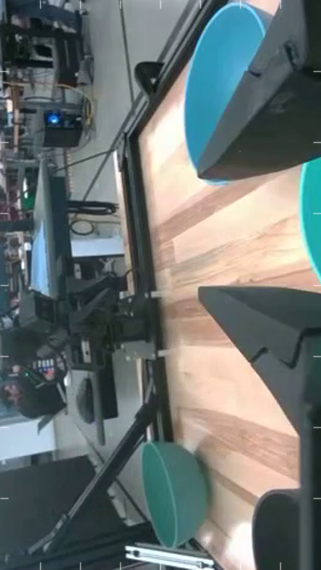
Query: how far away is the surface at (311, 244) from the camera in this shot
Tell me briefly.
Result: Looks like 28 cm.
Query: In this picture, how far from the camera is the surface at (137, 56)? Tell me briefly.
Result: Maybe 312 cm.
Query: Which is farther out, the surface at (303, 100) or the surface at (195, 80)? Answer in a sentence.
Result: It would be the surface at (195, 80).
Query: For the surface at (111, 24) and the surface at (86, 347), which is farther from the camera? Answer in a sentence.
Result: The surface at (111, 24) is the farther one.
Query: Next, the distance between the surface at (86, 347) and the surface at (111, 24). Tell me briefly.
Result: ~389 cm
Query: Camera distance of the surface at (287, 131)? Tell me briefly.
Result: Roughly 8 cm from the viewpoint.
